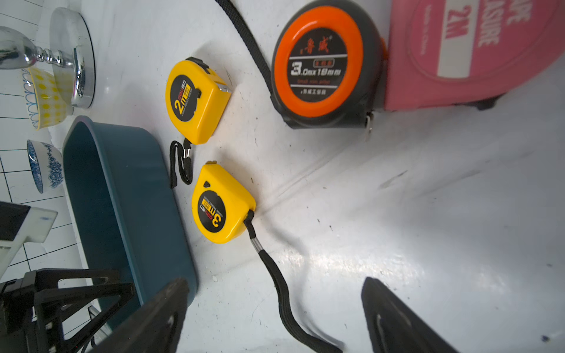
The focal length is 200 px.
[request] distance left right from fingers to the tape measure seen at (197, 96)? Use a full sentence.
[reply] Relative to the jaws, the side-to-side position of the tape measure seen at (197, 96) is 0.064 m left.
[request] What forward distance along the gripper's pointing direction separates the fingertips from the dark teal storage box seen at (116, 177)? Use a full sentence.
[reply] Counting only the direction the gripper points, the dark teal storage box seen at (116, 177) is ahead of the jaw tips by 0.108 m.
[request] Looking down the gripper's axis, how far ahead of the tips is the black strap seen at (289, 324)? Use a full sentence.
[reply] The black strap seen at (289, 324) lies ahead of the gripper tips, along the gripper axis, by 0.029 m.
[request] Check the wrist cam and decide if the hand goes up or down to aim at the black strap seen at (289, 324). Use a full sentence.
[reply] To face the black strap seen at (289, 324) head-on, the arm should shift in its camera frame down.
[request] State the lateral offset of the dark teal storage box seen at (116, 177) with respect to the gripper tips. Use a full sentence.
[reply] Relative to the jaws, the side-to-side position of the dark teal storage box seen at (116, 177) is 0.155 m left.
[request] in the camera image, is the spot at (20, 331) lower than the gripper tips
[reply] Yes.
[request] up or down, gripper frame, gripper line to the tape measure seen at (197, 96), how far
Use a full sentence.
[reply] The up/down move of the end effector in its own frame that lines it up with the tape measure seen at (197, 96) is 0.071 m up.
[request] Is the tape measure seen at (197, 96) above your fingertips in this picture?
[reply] Yes.
